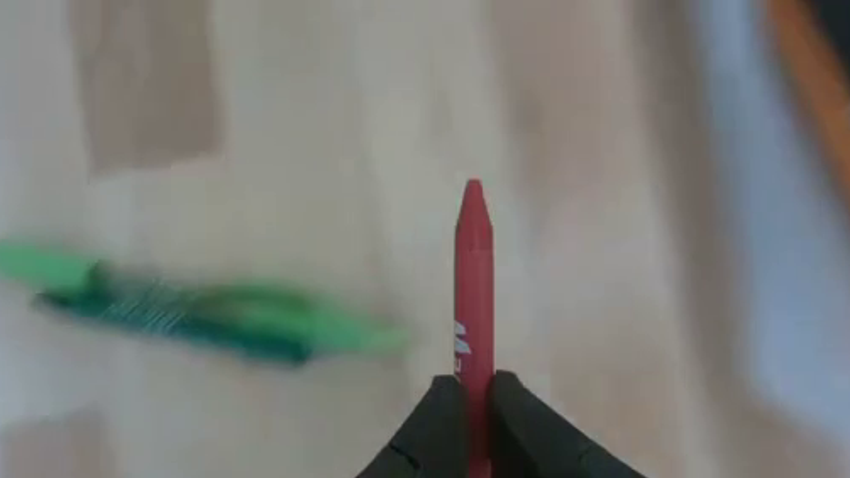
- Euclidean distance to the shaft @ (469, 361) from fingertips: 1.2 cm
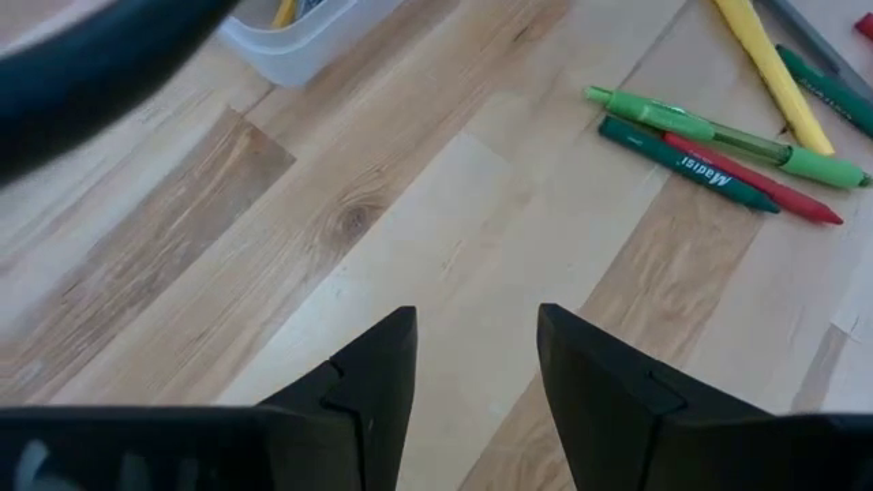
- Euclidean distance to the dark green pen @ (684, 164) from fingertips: 14.7 cm
